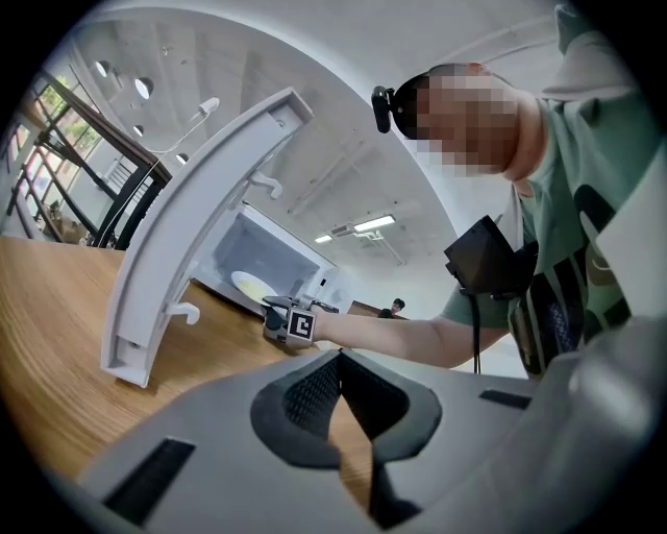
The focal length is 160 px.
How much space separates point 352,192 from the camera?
3.14m

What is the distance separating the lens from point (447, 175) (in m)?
1.39

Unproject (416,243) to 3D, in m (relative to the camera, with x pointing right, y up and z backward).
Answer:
(1.896, 0.630, -3.488)

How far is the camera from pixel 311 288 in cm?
46.0

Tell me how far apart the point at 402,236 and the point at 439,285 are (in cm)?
139.7

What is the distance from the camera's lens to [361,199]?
3212 mm

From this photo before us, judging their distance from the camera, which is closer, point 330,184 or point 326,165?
point 326,165

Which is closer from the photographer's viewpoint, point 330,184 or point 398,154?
point 398,154

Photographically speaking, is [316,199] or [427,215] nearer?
[427,215]

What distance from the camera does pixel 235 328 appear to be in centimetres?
27.1

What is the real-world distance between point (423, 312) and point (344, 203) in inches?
118.64

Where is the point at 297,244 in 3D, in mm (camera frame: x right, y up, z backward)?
(-111, 73, -439)

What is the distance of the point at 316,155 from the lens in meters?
2.71

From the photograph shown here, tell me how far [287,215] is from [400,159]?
5311 mm

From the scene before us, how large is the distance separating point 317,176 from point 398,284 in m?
3.21

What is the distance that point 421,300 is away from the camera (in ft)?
9.98

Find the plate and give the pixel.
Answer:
(250, 284)

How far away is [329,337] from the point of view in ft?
1.07
